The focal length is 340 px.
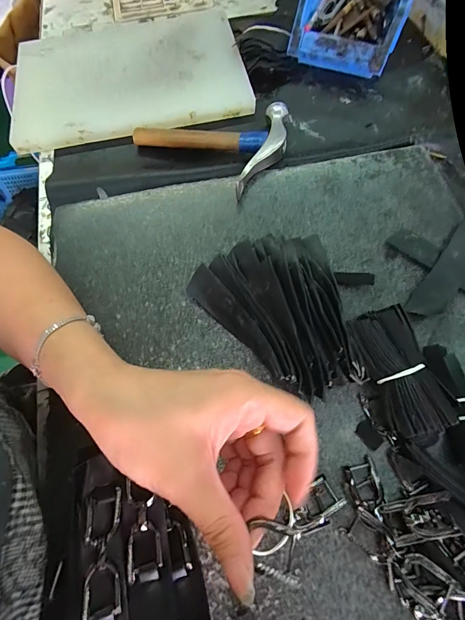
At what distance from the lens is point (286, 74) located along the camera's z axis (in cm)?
40.7

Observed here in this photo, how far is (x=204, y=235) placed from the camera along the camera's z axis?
32.5 centimetres

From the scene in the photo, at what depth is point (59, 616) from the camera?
8.65 inches

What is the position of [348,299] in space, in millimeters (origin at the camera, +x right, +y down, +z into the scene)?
(103, -11, 303)

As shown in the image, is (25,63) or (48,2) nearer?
(25,63)

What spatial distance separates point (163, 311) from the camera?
0.298m

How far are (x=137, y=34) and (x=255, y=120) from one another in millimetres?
218

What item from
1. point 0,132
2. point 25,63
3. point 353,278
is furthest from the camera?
point 0,132

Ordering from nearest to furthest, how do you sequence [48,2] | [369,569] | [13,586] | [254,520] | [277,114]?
[254,520] → [13,586] → [369,569] → [277,114] → [48,2]

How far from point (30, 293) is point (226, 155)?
0.251 meters

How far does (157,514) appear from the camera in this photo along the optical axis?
239 millimetres

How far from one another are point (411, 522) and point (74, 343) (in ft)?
0.801

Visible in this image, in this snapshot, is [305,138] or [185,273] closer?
[185,273]

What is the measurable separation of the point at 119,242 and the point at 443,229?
31.2 centimetres

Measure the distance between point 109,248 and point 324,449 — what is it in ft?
0.847

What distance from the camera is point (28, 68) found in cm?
40.8

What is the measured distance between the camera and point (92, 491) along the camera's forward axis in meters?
0.226

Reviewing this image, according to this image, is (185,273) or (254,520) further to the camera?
(185,273)

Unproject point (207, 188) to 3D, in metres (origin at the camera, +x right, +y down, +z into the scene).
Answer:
(-0.026, -0.129, 0.343)

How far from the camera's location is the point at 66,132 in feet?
1.220

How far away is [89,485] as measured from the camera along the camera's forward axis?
22.5 cm

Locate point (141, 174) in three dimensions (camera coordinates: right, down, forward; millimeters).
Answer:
(-103, -154, 364)

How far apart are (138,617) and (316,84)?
0.536 metres
